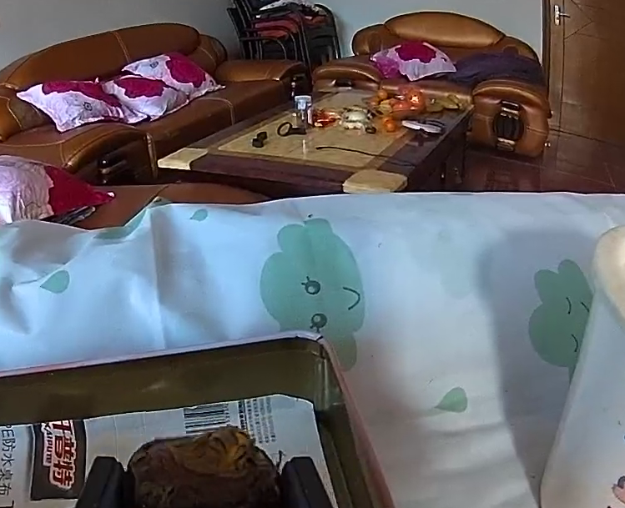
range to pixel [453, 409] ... 0.2 m.
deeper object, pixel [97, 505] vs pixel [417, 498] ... Pixel [417, 498].
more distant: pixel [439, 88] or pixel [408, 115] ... Pixel [439, 88].
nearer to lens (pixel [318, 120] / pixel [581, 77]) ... Pixel [318, 120].
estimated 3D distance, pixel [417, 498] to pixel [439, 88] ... 3.0 m.
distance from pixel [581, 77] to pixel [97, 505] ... 4.4 m.
